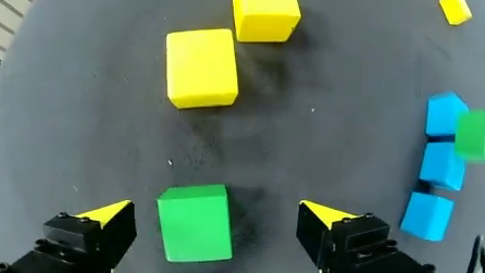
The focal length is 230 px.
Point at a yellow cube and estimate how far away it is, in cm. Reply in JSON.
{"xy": [201, 65], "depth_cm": 9.4}
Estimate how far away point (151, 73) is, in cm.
12.5
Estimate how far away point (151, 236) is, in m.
0.12
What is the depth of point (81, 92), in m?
0.12
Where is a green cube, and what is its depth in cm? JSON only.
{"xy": [194, 212], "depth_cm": 9.0}
